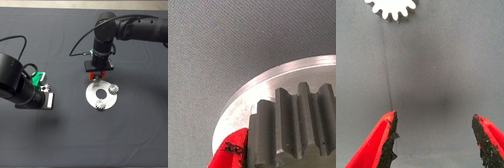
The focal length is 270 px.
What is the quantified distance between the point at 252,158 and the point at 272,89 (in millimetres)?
48

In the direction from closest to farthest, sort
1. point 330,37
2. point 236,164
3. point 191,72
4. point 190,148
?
point 236,164, point 330,37, point 191,72, point 190,148

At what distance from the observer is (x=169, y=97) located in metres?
0.15

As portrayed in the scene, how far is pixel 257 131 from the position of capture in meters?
0.08

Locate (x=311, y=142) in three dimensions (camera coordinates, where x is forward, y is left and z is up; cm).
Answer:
(7.2, -1.6, -1.6)

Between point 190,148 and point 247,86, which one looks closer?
point 247,86

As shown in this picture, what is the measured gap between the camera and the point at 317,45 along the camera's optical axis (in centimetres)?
11.9

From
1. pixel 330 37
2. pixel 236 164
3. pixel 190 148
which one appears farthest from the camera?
pixel 190 148

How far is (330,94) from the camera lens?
0.272ft

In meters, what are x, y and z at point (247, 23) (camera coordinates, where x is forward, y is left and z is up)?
(0.117, 0.002, 0.027)

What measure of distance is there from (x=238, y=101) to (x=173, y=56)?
38mm

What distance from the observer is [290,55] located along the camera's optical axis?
0.12m

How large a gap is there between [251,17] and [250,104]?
0.144ft

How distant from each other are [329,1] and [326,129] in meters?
0.06

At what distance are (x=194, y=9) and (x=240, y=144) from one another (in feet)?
0.21

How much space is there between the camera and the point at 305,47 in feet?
0.40

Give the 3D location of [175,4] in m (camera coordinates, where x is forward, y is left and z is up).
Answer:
(0.116, 0.032, 0.034)

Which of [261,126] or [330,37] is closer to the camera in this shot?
[261,126]

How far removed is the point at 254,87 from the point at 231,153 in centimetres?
5.0

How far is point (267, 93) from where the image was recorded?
0.421 ft

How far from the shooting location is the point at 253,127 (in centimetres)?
8.8

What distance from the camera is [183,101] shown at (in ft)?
0.49
